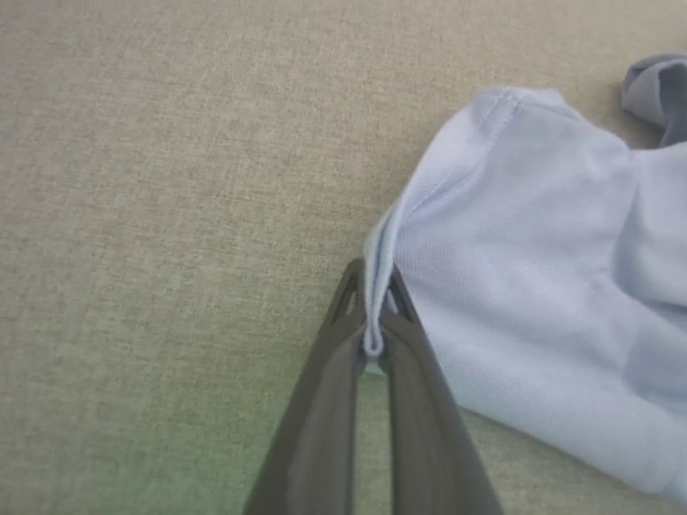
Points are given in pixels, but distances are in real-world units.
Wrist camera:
The distance of the spot at pixel (x=528, y=357) from the spot at pixel (x=116, y=177) is about 15.7 cm.
Compared with the spot at pixel (x=27, y=410), the spot at pixel (x=398, y=27) is farther from the lens by 7.1 cm.
The distance between the lens and the spot at pixel (x=134, y=51) is 14.9 cm.
Of the spot at pixel (x=116, y=177) and the spot at pixel (x=15, y=391), the camera is farther from the spot at pixel (x=116, y=177).
The spot at pixel (x=555, y=443) sits 11.1 cm from the camera.
The camera sees the spot at pixel (x=528, y=357) at a depth of 11.5 cm.
The actual distance between the spot at pixel (x=134, y=51) and the spot at pixel (x=15, y=391) is close to 13.7 cm.
